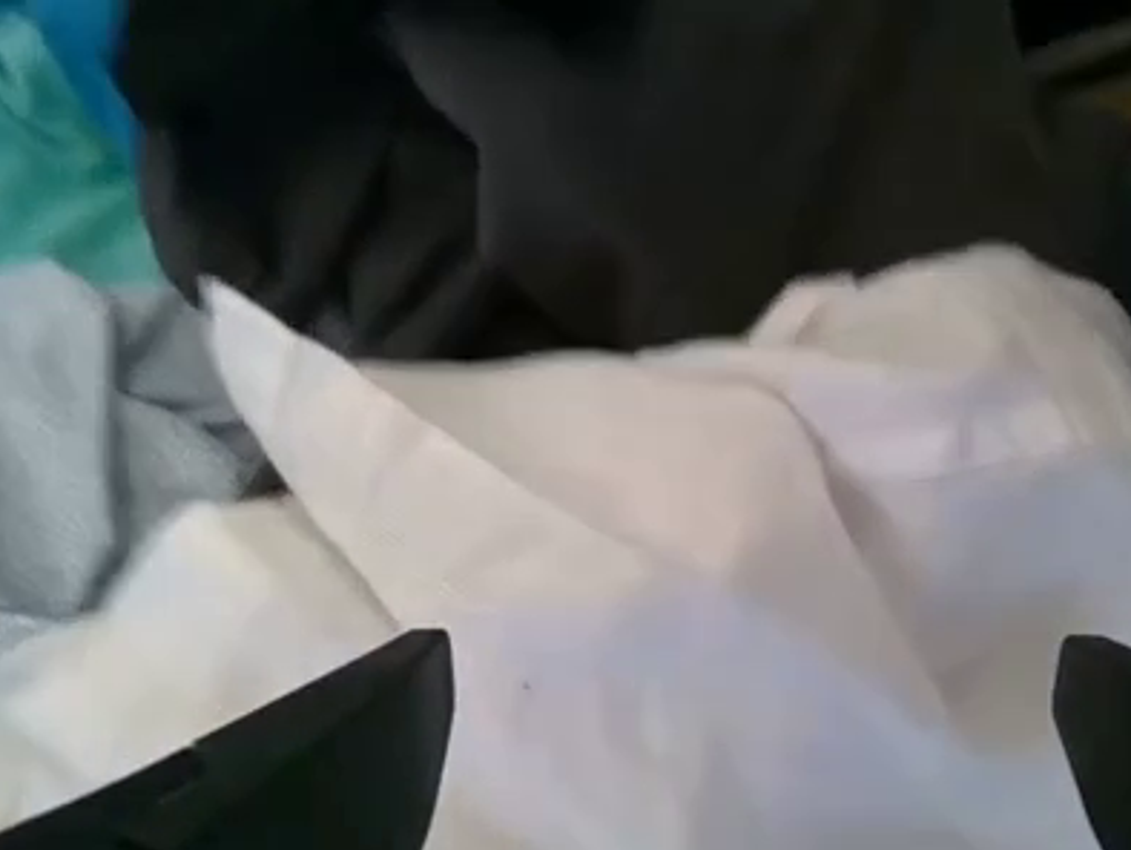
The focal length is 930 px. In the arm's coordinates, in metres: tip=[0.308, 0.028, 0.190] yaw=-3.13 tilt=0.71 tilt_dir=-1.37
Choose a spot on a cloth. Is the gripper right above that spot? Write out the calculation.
Cloth: at (58, 429)
Where the gripper would land: (802, 755)
Error right in the image ≈ -0.231 m
Error up in the image ≈ 0.106 m
Image right, in the arm's axes = (cos(yaw), sin(yaw)) = (cos(-3.13), sin(-3.13)) = (-1.000, -0.012)
Image up, in the arm's axes = (-sin(yaw), cos(yaw)) = (0.012, -1.000)
Move = error right · image right + error up · image up = -0.231 · (-1.000, -0.012) + 0.106 · (0.012, -1.000) = (0.232, -0.103) m
Target = tip + move = (0.308, 0.028) + (0.232, -0.103) = (0.540, -0.075) m
Distance to move = √(0.232² + (-0.103)²) = 0.254 m
Lined up (within 0.02 m)? 0.254 ≥ 0.02, so no
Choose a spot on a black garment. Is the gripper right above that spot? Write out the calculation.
Black garment: at (587, 199)
Where the gripper would land: (802, 755)
Error right in the image ≈ -0.041 m
Error up in the image ≈ 0.116 m
Image right, in the arm's axes = (cos(yaw), sin(yaw)) = (cos(-3.13), sin(-3.13)) = (-1.000, -0.012)
Image up, in the arm's axes = (-sin(yaw), cos(yaw)) = (0.012, -1.000)
Move = error right · image right + error up · image up = -0.041 · (-1.000, -0.012) + 0.116 · (0.012, -1.000) = (0.042, -0.116) m
Target = tip + move = (0.308, 0.028) + (0.042, -0.116) = (0.350, -0.088) m
Distance to move = √(0.042² + (-0.116)²) = 0.123 m
Lined up (within 0.02 m)? 0.123 ≥ 0.02, so no
